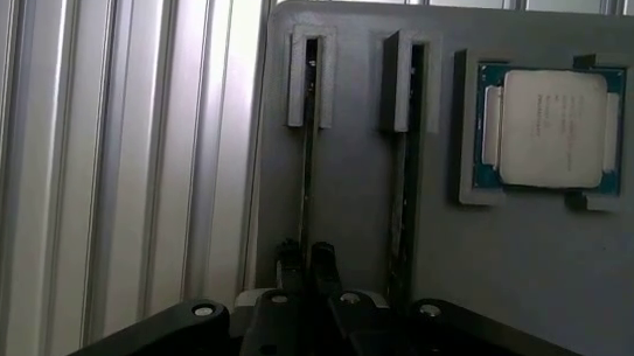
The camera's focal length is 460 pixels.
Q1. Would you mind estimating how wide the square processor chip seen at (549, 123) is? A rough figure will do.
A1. 2 inches

